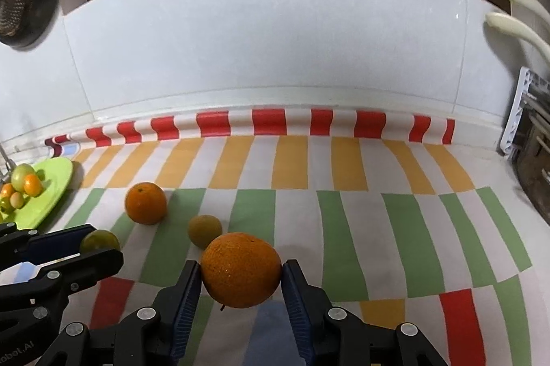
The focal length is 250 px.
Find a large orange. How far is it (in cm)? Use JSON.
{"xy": [240, 266], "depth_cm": 10.8}
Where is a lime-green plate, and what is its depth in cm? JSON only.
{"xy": [53, 171], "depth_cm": 32.9}
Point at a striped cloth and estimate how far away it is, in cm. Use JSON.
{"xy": [407, 230], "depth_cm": 18.7}
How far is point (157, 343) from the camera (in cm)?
6.8
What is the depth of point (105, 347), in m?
0.062
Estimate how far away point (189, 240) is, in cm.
21.2
